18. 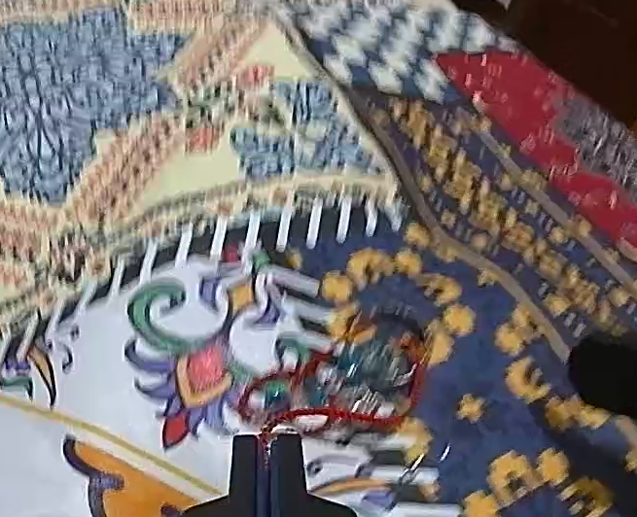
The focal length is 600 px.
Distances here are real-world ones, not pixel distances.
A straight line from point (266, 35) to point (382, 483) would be 19 cm long.
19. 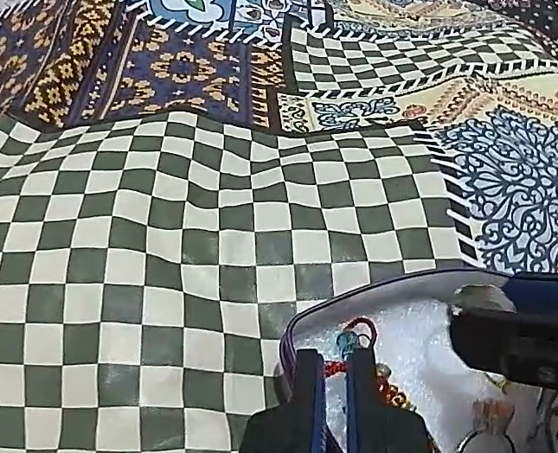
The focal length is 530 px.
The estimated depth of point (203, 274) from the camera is 20 cm.
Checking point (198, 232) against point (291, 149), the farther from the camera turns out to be point (291, 149).
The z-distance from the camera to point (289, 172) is 24 cm.
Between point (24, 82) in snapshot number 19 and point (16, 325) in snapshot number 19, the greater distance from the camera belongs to point (24, 82) in snapshot number 19.
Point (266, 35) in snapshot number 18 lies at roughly 24 cm from the camera.
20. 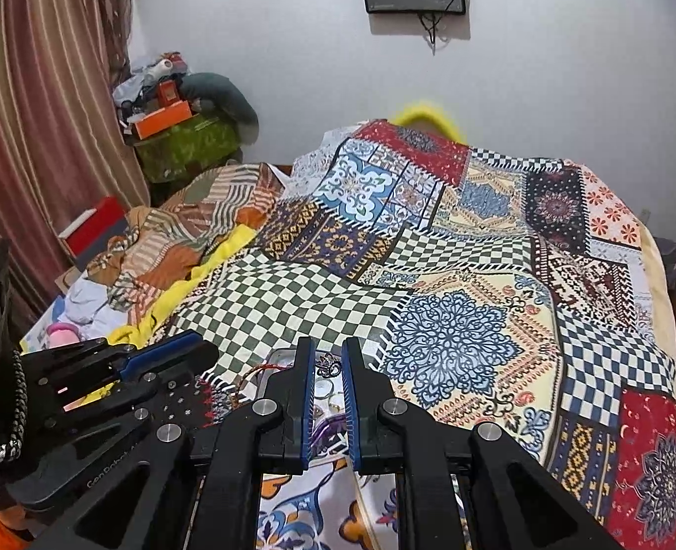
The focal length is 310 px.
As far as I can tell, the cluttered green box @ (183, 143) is 126 cm from the camera.
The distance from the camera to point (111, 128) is 121 cm.
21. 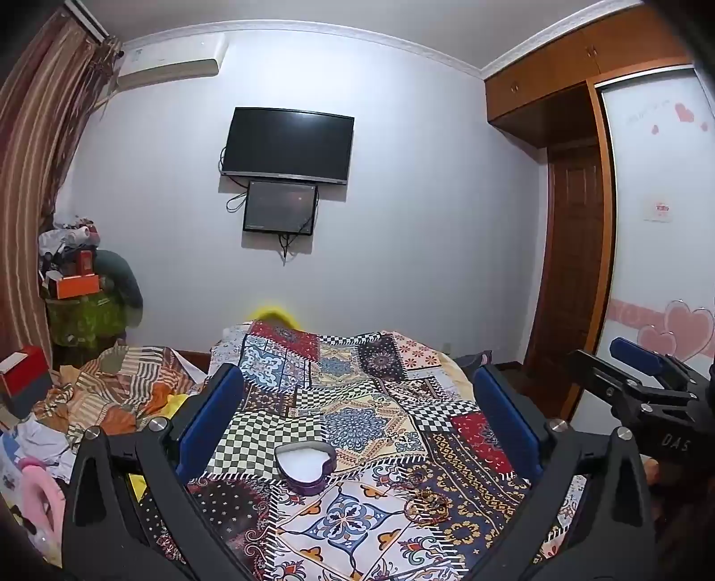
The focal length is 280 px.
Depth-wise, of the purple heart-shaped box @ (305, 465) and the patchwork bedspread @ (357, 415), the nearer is the purple heart-shaped box.
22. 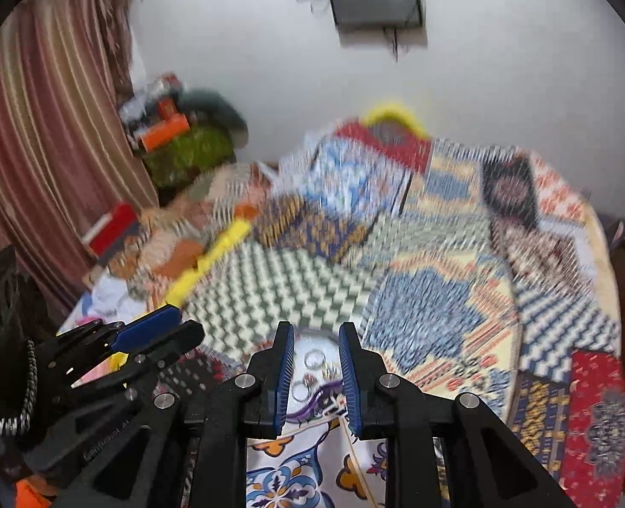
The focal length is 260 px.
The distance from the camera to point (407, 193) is 51 cm.
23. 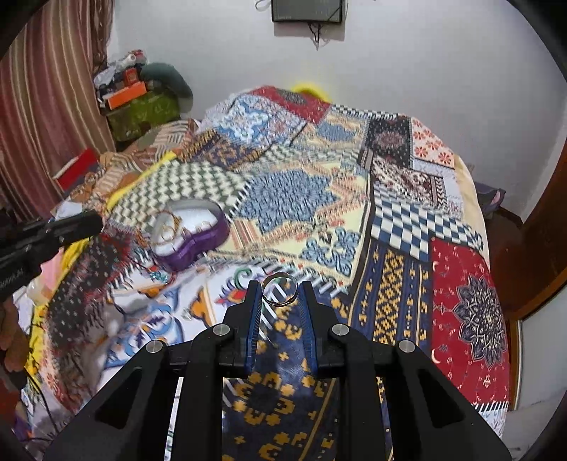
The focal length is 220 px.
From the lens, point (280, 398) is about 12 cm away.
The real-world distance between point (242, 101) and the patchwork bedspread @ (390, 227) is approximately 53 cm.
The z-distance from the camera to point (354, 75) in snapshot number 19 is 36 cm.
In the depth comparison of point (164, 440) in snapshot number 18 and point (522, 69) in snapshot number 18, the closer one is point (164, 440) in snapshot number 18.
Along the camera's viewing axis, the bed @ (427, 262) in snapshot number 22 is 32 cm out.
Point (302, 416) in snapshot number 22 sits 21 cm from the camera.
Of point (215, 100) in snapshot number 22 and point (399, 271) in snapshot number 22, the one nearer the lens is point (399, 271) in snapshot number 22.
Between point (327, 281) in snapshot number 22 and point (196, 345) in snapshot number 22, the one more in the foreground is point (196, 345) in snapshot number 22.
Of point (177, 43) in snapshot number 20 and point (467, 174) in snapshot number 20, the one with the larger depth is point (177, 43) in snapshot number 20.
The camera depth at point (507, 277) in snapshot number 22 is 26 cm.
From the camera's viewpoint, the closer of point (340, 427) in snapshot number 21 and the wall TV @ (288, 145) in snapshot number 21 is point (340, 427) in snapshot number 21.
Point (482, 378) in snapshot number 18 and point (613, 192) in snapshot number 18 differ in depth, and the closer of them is point (482, 378) in snapshot number 18.
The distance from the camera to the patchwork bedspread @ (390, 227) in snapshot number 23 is 23 cm.
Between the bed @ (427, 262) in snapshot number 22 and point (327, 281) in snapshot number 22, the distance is 14 cm.
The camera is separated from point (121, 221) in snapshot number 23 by 31 cm.
